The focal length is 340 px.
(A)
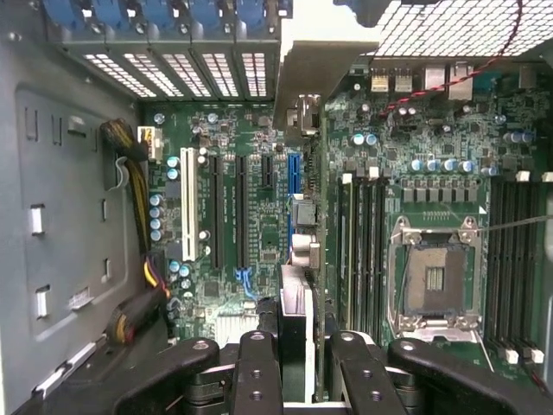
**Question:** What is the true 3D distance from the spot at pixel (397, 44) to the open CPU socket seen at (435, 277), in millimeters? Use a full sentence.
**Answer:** The distance separating the spot at pixel (397, 44) and the open CPU socket seen at (435, 277) is roughly 180 millimetres.

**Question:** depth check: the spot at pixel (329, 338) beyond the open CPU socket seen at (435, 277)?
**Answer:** no

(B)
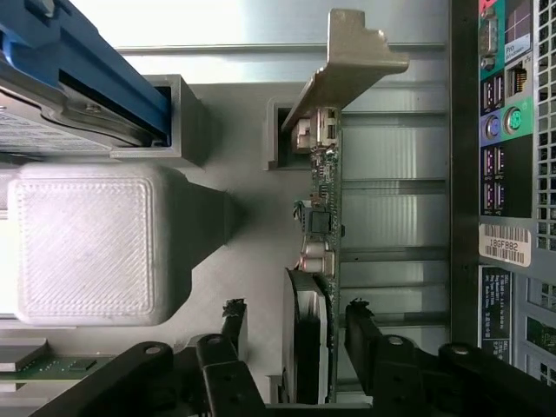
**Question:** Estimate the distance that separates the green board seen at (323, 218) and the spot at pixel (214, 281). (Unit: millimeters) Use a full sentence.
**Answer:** A straight line from the green board seen at (323, 218) to the spot at pixel (214, 281) would be 99 millimetres long.

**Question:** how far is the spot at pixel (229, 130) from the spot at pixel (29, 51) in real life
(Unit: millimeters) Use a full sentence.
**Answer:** The spot at pixel (229, 130) lies at a distance from the spot at pixel (29, 51) of about 130 millimetres.

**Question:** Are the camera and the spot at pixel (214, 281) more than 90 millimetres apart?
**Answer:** yes

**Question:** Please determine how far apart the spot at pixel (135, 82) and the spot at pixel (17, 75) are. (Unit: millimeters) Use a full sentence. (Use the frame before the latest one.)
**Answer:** The direct distance between the spot at pixel (135, 82) and the spot at pixel (17, 75) works out to 81 millimetres.

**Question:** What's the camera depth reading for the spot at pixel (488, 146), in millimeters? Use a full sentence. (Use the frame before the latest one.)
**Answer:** The camera sees the spot at pixel (488, 146) at a depth of 271 millimetres.

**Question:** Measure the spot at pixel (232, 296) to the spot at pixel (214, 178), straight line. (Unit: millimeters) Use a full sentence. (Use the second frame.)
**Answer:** The estimated distance from the spot at pixel (214, 178) to the spot at pixel (232, 296) is 69 millimetres.

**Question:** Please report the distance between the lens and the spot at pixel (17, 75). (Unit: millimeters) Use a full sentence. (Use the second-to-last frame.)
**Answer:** The estimated depth of the spot at pixel (17, 75) from the camera is 140 millimetres.

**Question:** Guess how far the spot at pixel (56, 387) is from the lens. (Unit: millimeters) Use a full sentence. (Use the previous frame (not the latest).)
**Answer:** The photo places the spot at pixel (56, 387) at a depth of 159 millimetres.

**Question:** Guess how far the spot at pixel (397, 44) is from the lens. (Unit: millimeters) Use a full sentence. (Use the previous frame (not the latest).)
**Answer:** The camera depth at the spot at pixel (397, 44) is 211 millimetres.

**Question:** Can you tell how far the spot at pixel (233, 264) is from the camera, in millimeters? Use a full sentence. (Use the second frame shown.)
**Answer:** Measured from the camera, the spot at pixel (233, 264) is 198 millimetres away.

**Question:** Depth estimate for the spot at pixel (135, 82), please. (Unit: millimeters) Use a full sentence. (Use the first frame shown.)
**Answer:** The z-distance from the camera to the spot at pixel (135, 82) is 215 millimetres.

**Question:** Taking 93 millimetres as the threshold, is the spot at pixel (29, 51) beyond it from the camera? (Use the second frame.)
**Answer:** no

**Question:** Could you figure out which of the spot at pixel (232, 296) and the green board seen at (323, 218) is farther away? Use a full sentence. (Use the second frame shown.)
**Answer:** Of the spot at pixel (232, 296) and the green board seen at (323, 218), the one farther from the camera is the spot at pixel (232, 296).

